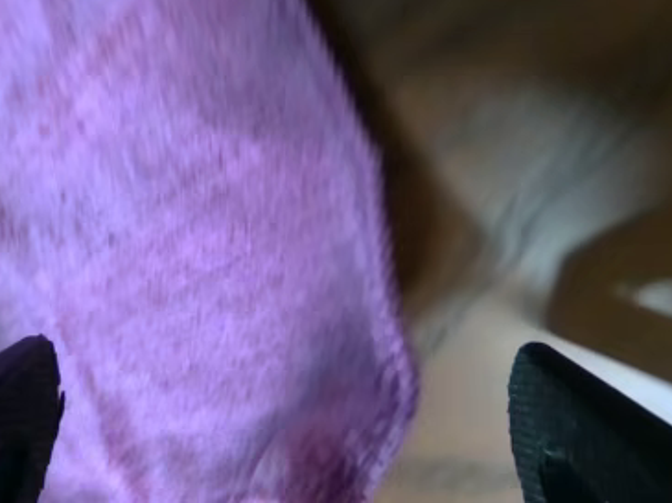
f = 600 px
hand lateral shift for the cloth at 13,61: 75 millimetres left.
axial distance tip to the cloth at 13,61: 91 millimetres.
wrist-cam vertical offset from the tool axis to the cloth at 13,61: 29 millimetres up.
